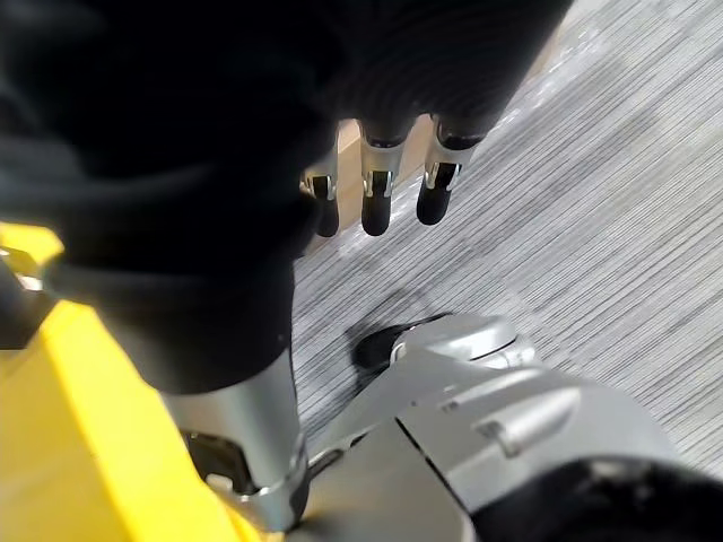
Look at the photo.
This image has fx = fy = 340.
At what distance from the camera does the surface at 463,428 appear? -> 160 mm
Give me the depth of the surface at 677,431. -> 463 mm
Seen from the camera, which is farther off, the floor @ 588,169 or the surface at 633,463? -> The floor @ 588,169
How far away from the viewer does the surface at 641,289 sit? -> 495 mm
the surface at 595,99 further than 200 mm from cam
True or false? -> True
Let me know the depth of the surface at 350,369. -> 554 mm
